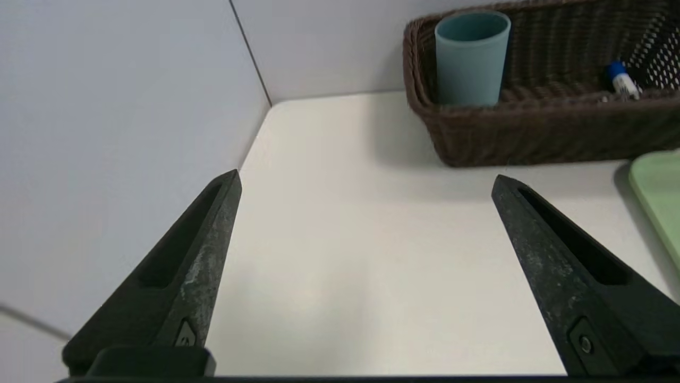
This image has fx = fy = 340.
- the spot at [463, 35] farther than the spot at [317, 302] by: 7.0 cm.
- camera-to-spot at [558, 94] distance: 41.4 cm.
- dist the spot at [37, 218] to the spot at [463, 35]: 41.1 cm.
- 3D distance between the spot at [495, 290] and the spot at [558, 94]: 27.6 cm.
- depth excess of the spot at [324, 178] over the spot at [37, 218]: 20.0 cm.
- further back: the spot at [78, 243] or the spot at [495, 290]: The spot at [495, 290].
